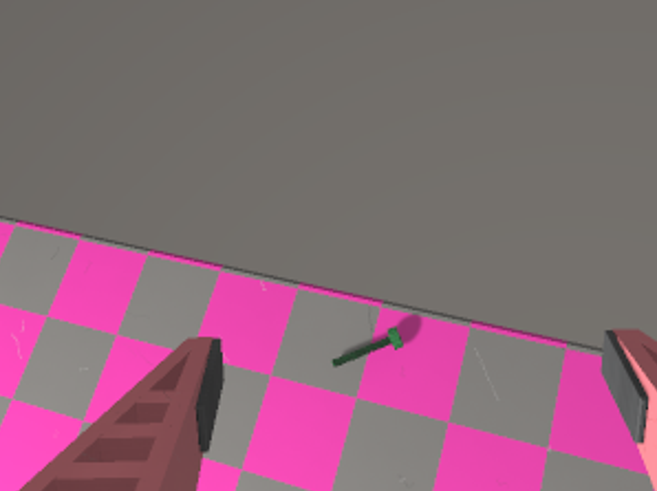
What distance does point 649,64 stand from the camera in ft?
4.45

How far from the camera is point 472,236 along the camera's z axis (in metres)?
1.34

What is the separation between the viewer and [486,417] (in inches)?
14.62

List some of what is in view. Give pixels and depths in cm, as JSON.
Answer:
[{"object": "bolt", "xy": [380, 344], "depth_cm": 38.7}]

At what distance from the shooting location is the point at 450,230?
4.434ft

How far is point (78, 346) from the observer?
43.3cm

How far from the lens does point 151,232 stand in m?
1.49

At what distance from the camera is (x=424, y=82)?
1453mm

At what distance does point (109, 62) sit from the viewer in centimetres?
164.7
